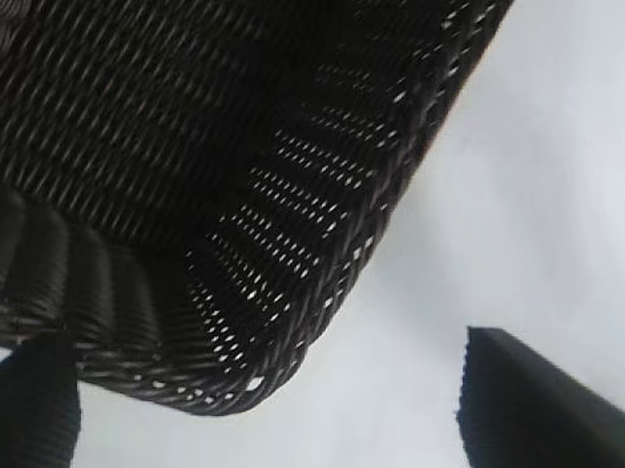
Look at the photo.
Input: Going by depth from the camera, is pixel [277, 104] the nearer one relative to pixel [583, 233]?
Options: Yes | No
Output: Yes
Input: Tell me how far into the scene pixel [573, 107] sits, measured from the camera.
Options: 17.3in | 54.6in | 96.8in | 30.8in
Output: 17.3in
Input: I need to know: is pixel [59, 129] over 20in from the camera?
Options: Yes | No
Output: No
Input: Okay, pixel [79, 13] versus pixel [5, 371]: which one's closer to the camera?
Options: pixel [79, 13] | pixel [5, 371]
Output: pixel [5, 371]
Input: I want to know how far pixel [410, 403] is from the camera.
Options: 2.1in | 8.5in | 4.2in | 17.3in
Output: 17.3in
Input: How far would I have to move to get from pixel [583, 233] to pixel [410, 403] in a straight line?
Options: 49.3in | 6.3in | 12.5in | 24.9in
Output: 6.3in
